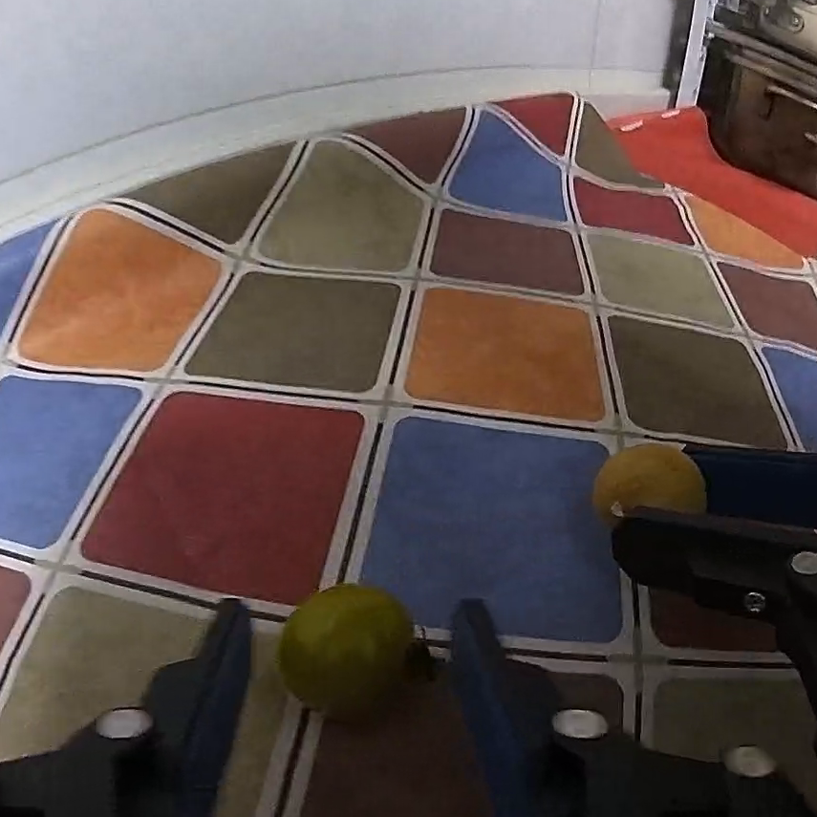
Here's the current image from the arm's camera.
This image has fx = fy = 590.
Quick check: width of the green fruit at 344,650, in centimeters? Leave out the unit. -> 2.8
Between the green fruit at 344,650 and the yellow fruit at 656,477, what's the distance, in centimeters? Leave out the unit. -> 8.0
What's the distance to the green fruit at 344,650 from the camera position, in centimeters? Leave out the unit. -> 10.7
